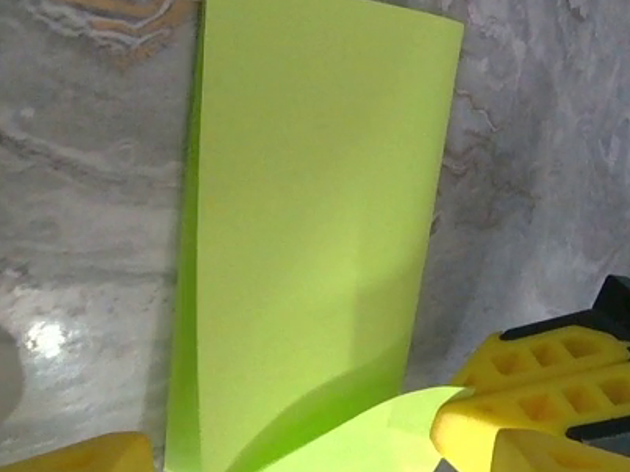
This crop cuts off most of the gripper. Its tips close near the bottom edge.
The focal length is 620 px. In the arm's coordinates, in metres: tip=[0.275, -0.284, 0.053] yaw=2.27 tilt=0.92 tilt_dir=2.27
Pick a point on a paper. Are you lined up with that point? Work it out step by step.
Paper: at (323, 99)
Spot straight below the gripper: (154, 368)
Gap right in the picture ≈ 0.046 m
Gap up in the picture ≈ 0.042 m
Picture right, in the arm's axes = (cos(yaw), sin(yaw)) = (cos(2.27), sin(2.27)) = (-0.644, 0.765)
Picture up, in the arm's axes = (-sin(yaw), cos(yaw)) = (-0.765, -0.644)
Move = gap right * picture right + gap up * picture up = 0.046 * (-0.644, 0.765) + 0.042 * (-0.765, -0.644) = (-0.062, 0.008) m
New position = tip + move = (0.275, -0.284) + (-0.062, 0.008) = (0.213, -0.276) m
Length of the move = sqrt((-0.062)^2 + 0.008^2) = 0.063 m
Lined up (within 0.02 m)? 0.063 >= 0.02, so no
